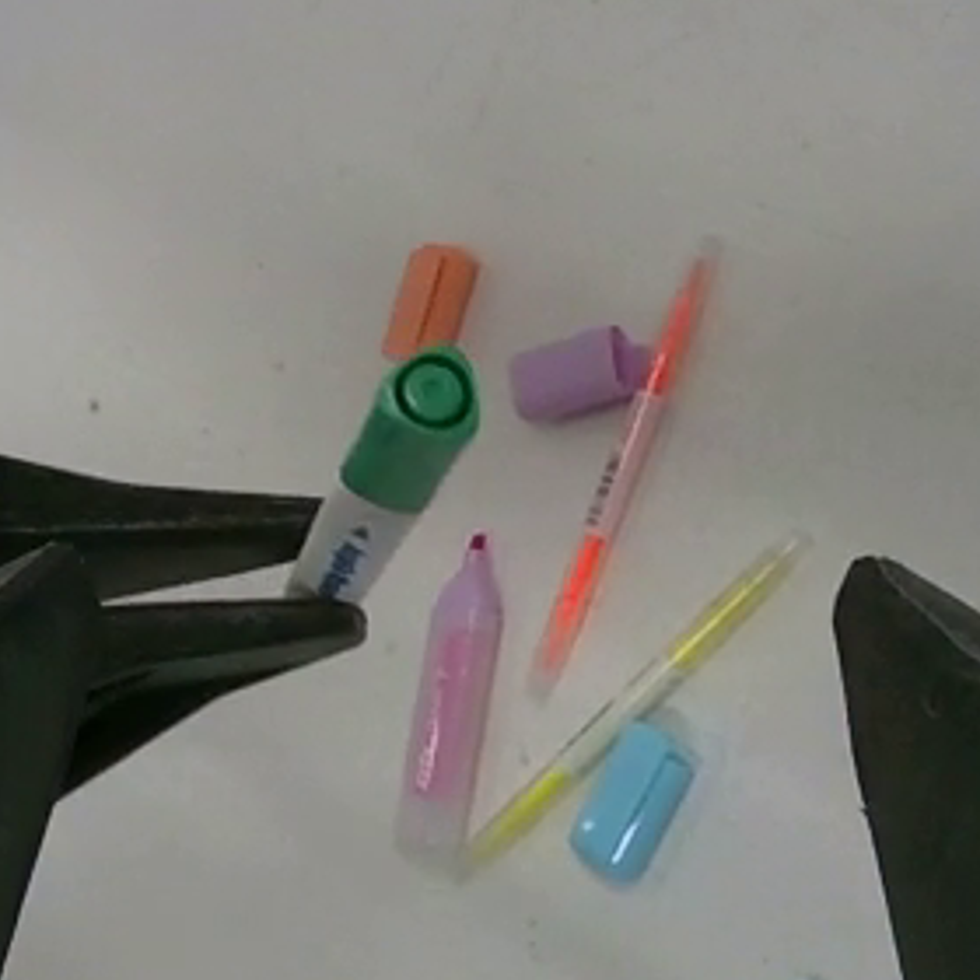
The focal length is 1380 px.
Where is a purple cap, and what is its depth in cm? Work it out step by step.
Pixel: (586, 372)
Opposite edges: (512, 396), (648, 351)
Size in the image = √((648 − 512)² + (396 − 351)²) = 143 px
Physical size ≈ 4.7 cm
Distance from the camera = focal length × physical size ÷ size in the image = 1380 × 4.7 ÷ 143 = 45.4 cm
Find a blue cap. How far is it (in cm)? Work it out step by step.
Pixel: (642, 785)
Opposite edges: (598, 871), (667, 734)
Size in the image = √((667 − 598)² + (871 − 734)²) = 153 px
Physical size ≈ 4.5 cm
Distance from the camera = focal length × physical size ÷ size in the image = 1380 × 4.5 ÷ 153 = 40.6 cm
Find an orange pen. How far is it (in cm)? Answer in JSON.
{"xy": [680, 323], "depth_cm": 43.9}
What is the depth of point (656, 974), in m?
0.392
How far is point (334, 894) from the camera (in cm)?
46.0
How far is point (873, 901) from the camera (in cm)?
36.5
